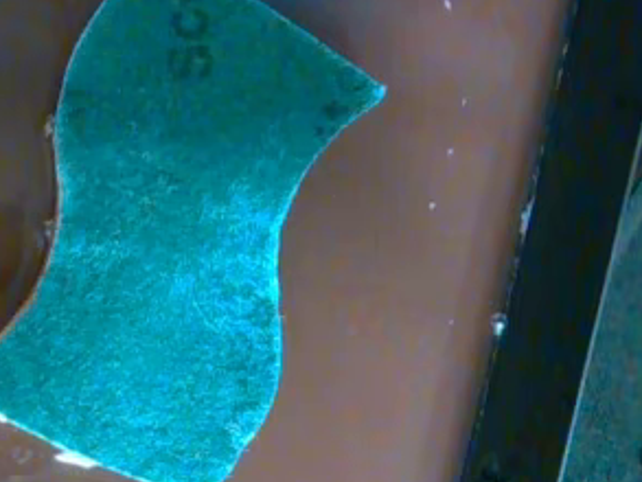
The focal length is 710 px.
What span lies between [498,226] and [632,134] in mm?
42

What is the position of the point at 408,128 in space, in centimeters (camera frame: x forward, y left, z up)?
(21.1, -2.4, 3.2)

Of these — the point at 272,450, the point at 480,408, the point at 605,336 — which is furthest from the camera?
the point at 605,336

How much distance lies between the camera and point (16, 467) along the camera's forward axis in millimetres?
172

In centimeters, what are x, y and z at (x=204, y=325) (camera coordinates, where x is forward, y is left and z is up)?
(17.0, 2.8, -2.0)

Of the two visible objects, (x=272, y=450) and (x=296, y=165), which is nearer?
(x=296, y=165)

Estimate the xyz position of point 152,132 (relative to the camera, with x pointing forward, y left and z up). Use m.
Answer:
(0.161, 0.039, 0.025)

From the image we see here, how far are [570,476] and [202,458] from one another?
13.0 cm

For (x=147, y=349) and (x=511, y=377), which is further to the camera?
(x=511, y=377)

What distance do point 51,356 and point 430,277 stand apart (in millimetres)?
110

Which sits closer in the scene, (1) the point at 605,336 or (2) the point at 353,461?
(2) the point at 353,461

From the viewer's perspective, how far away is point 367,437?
0.685ft

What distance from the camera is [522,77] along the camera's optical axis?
0.222 m

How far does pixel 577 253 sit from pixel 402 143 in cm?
5.5

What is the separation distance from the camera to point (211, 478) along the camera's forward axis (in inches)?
6.71

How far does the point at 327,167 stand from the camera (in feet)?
0.664

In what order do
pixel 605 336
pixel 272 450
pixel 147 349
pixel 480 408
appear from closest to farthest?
pixel 147 349 < pixel 272 450 < pixel 480 408 < pixel 605 336

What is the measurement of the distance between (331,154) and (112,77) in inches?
2.68

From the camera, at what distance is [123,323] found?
160mm

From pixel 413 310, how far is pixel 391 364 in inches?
0.67

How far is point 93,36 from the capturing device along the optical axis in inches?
6.27

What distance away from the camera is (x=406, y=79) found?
8.28 inches

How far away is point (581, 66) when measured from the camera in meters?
0.220
